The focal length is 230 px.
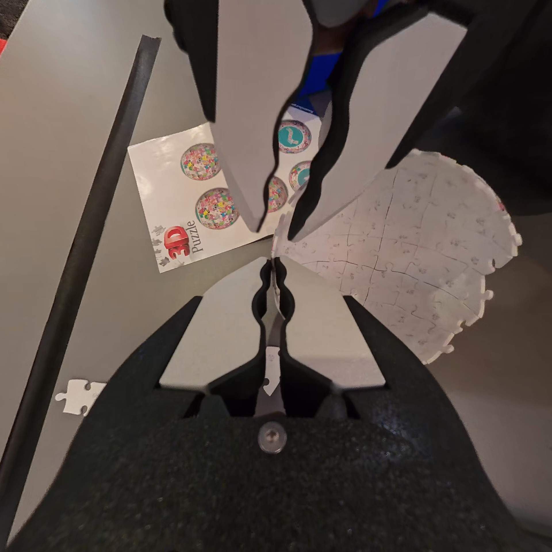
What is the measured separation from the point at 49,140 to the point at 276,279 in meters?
0.31

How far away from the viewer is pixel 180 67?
0.28 meters

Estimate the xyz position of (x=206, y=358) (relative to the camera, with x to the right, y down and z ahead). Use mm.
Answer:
(-21, 25, 70)

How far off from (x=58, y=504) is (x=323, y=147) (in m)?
0.13

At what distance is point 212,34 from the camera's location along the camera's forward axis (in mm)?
64

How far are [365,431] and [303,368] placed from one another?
22 mm

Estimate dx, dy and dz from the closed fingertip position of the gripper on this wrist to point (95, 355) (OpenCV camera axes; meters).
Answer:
(-0.150, 0.076, 0.051)

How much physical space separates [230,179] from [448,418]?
0.11m

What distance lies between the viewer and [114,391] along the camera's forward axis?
0.201 ft

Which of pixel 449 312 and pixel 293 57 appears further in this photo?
pixel 449 312

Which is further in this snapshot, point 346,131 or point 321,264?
point 321,264

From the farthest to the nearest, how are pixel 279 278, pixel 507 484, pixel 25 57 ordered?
pixel 25 57 > pixel 507 484 > pixel 279 278

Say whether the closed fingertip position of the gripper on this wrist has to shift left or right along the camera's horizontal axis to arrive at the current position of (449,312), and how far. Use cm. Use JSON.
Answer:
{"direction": "right", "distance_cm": 11.0}

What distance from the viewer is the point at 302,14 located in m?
0.06

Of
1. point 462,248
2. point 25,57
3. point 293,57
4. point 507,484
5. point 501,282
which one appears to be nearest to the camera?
point 293,57

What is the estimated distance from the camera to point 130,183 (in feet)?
0.77

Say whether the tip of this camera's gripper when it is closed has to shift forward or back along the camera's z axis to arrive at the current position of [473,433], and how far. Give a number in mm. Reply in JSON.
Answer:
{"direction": "forward", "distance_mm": 43}

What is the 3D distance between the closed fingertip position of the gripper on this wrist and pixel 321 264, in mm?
70

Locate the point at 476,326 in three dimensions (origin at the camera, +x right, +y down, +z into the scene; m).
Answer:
(0.179, 0.045, 0.207)

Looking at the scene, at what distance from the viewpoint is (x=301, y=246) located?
185 millimetres

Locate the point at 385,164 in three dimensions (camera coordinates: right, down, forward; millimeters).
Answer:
(43, -44, 91)

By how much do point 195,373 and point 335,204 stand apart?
87 millimetres

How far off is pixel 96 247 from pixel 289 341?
22.9 centimetres

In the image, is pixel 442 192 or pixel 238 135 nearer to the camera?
pixel 238 135

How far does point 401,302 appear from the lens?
0.568ft

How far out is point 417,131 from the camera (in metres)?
0.08

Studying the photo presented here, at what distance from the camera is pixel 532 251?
0.23 metres
